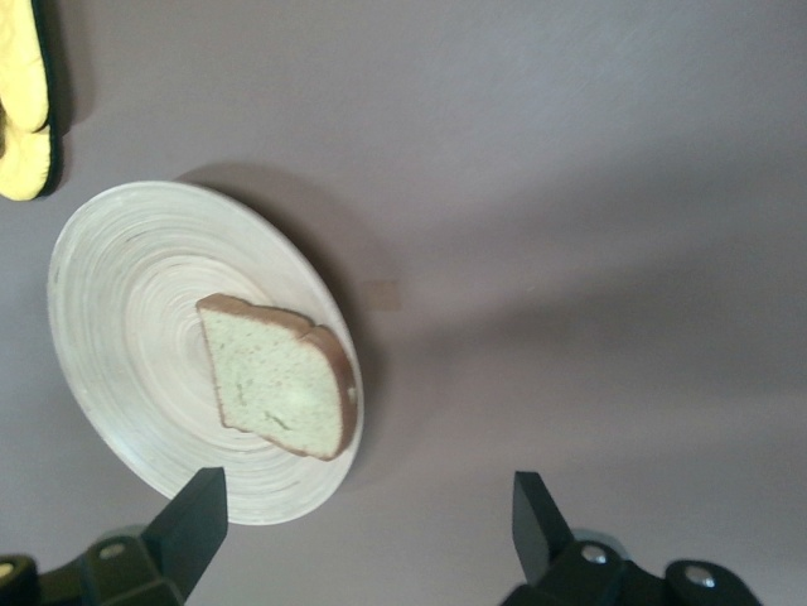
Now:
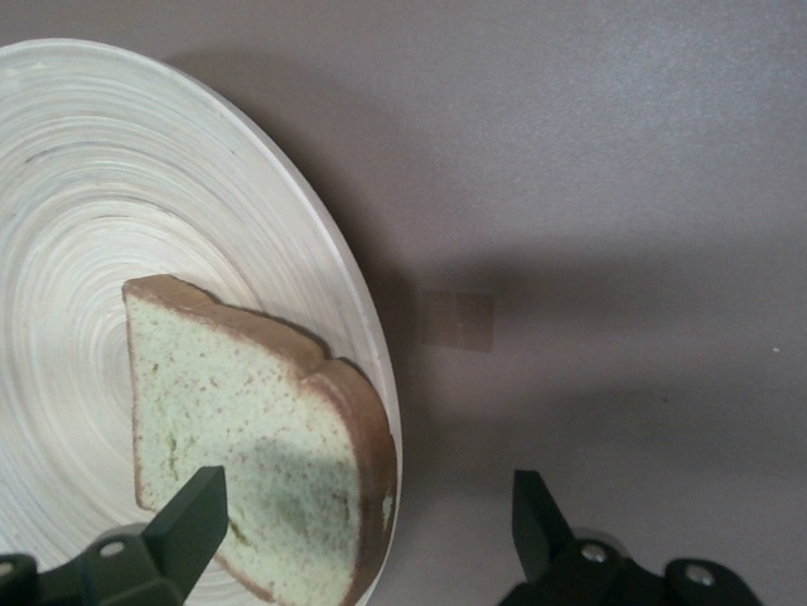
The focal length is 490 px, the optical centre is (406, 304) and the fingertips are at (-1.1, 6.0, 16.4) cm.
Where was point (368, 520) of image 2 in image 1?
[343, 400]
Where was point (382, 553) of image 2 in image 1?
[354, 415]
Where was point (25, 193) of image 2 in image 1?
[126, 258]
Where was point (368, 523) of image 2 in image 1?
[343, 401]
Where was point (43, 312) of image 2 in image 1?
[144, 325]
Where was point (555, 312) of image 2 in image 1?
[428, 283]
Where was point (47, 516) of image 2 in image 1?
[168, 447]
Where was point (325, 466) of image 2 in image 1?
[319, 378]
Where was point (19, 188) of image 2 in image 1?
[123, 256]
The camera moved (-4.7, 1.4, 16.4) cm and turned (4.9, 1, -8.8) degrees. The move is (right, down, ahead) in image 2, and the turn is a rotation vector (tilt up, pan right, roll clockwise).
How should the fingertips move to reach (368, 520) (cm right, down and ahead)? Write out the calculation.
Same point in image 1: (343, 400)
Lens distortion: small
With the camera's turn undone = (343, 400) rotated by (-4.9, -1, 8.8) degrees = (315, 433)
Shift in y = 433 - 520 = -87 px
Pixels from centre = 433 - 304 = 129 px
Depth = (focal length * move down - pixels from centre * move ahead) / shift = (490 * 1.4 - 129 * 16.4) / (-87) = (686 - 2115.6) / (-87) = -1429.6 / (-87) = 16.4 cm
Right of the camera = (x - centre x) * depth / focal length = (368 - 406) * 16.4 / 490 = -1.3 cm
Down from the camera = (y - centre y) * depth / focal length = (520 - 304) * 16.4 / 490 = 7.2 cm
From the fingertips = (right, down, depth) - fingertips = (-1.3, 7.2, 16.4) - (-1.1, 6.0, 16.4) = (-0.2, 1.2, 0.0) cm
If I closed now, would that point be between the fingertips? maybe
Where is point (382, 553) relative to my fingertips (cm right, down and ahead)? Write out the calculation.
Same point in image 1: (354, 415)
Lens distortion: small
With the camera's turn undone = (354, 415) rotated by (-4.9, -1, 8.8) degrees = (324, 450)
Shift in y = 450 - 553 = -103 px
Pixels from centre = 450 - 304 = 146 px
Depth = (focal length * move down - pixels from centre * move ahead) / shift = (490 * 1.4 - 146 * 16.4) / (-103) = (686 - 2394.4) / (-103) = -1708.4 / (-103) = 16.6 cm
Right of the camera = (x - centre x) * depth / focal length = (382 - 406) * 16.6 / 490 = -0.8 cm
Down from the camera = (y - centre y) * depth / focal length = (553 - 304) * 16.6 / 490 = 8.4 cm
From the fingertips = (right, down, depth) - fingertips = (-0.8, 8.4, 16.6) - (-1.1, 6.0, 16.4) = (0.3, 2.4, 0.2) cm
If I closed now, would that point be between the fingertips? no
